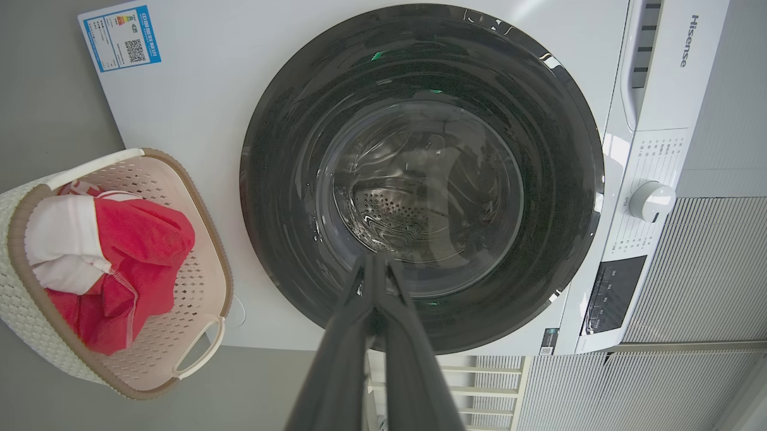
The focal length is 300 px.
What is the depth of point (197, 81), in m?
0.36
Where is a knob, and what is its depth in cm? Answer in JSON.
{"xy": [652, 200], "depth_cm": 36.1}
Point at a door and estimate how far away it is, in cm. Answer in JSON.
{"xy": [419, 179], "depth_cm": 41.2}
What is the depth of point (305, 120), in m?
0.35
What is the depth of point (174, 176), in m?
0.38
